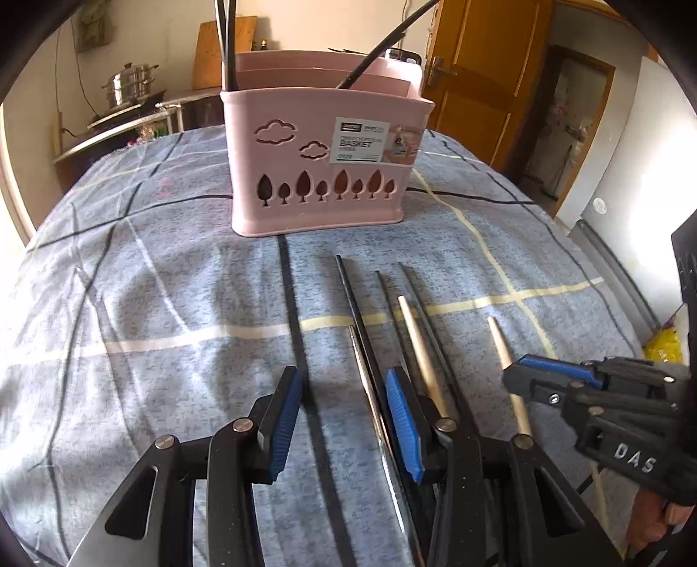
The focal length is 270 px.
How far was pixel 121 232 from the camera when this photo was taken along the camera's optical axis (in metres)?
0.175

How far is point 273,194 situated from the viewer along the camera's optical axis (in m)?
0.175

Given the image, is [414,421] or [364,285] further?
[364,285]

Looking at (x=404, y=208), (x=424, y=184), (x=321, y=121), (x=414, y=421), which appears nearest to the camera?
(x=414, y=421)

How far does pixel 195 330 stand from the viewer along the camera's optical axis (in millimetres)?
132

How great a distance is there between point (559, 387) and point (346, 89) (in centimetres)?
20.8

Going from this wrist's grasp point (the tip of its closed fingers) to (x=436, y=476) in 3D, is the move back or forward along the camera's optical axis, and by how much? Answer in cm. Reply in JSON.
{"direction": "back", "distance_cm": 6.7}

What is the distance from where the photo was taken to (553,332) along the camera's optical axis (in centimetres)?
16.6

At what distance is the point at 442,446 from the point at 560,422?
0.124 metres

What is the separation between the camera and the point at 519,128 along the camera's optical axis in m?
1.192

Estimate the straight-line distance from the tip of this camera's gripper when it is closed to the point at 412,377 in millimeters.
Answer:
36

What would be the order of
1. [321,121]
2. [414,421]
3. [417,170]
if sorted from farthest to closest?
[417,170], [321,121], [414,421]

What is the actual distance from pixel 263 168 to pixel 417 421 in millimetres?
169

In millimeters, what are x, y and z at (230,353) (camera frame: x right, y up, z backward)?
(-59, -25, -127)

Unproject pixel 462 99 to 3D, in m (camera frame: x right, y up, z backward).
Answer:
(0.638, 1.121, -1.030)

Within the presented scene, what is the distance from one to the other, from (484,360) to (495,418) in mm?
37

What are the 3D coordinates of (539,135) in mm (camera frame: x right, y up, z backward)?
(2232, 1960, -2001)

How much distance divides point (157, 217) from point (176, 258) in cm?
7.5

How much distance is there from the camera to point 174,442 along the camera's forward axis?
6.4 cm

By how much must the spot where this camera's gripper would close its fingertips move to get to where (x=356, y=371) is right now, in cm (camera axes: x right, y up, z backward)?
(0.6, 0.1, -0.2)

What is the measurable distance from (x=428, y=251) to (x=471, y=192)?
16.8cm

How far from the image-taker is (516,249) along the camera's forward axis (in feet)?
0.727

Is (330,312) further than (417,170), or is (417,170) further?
(417,170)

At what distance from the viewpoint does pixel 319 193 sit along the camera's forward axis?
0.615ft

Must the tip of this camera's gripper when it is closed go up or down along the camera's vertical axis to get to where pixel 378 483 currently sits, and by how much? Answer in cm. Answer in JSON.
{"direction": "down", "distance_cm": 4.4}

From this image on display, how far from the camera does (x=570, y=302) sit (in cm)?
19.2

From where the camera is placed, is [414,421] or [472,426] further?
[472,426]
